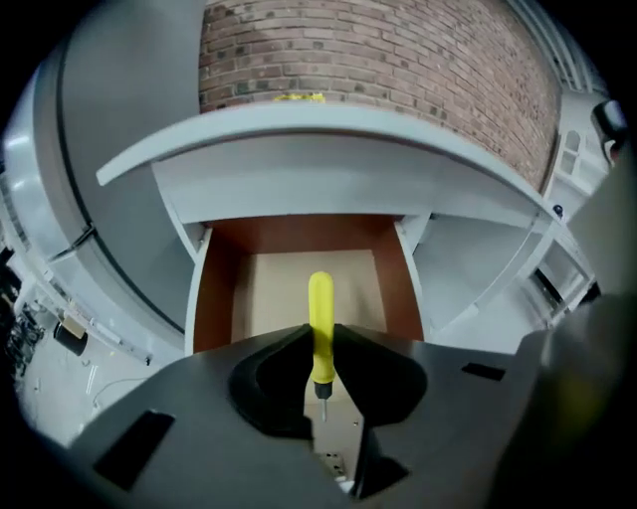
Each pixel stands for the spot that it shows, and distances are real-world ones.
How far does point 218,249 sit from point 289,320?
0.162 m

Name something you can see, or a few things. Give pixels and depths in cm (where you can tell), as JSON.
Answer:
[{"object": "white counter", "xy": [329, 123]}, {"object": "screwdriver", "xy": [319, 329], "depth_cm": 10.0}, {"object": "open drawer", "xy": [213, 298], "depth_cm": 18.5}]

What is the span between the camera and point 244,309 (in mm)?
238

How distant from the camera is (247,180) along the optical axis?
0.399ft

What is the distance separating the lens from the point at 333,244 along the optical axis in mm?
273

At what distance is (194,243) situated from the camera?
0.169 m

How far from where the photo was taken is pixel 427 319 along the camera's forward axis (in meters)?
0.160

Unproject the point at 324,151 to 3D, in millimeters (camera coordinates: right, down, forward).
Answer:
(5, -84, 109)

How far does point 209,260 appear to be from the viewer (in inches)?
7.18

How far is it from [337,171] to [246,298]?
0.802 feet

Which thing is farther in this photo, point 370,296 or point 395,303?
point 370,296

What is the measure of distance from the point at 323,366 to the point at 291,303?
0.158 m

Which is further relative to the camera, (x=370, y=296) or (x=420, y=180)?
(x=370, y=296)

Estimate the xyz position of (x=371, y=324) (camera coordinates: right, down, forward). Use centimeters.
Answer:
(9.1, 12.3, 23.8)

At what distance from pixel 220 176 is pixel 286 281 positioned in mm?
196

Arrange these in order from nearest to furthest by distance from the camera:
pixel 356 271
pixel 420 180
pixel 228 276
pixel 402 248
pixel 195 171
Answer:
pixel 195 171 < pixel 420 180 < pixel 402 248 < pixel 228 276 < pixel 356 271

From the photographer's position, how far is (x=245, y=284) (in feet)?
0.839

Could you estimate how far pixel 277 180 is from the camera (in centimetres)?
12.6
